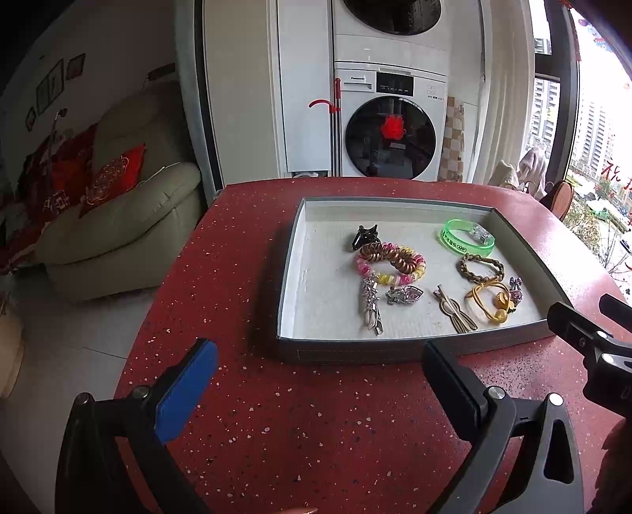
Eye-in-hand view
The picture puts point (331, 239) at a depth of 29.2 cm.
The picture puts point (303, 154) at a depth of 119.3 cm.
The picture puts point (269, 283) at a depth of 24.5 cm.
